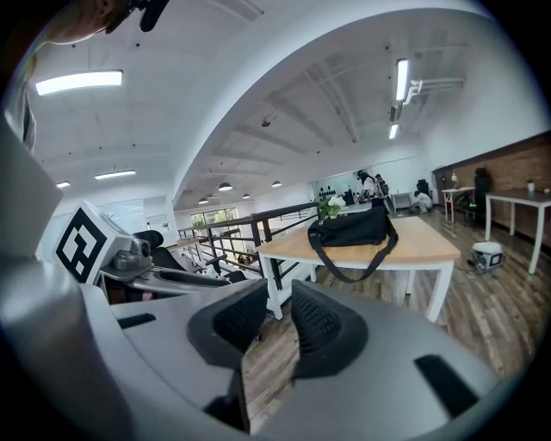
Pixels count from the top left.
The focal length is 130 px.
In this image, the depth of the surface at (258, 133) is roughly 13 feet.
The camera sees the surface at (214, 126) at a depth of 4 feet.
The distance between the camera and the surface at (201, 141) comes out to 5 feet.
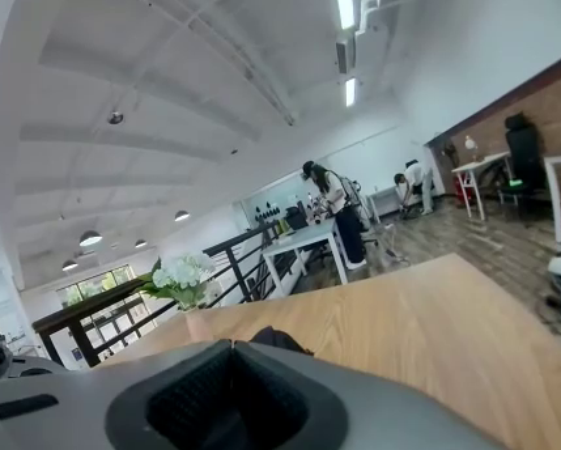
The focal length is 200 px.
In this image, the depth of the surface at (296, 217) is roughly 12 feet.
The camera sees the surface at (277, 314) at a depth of 2 feet.
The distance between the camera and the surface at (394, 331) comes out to 1 foot.
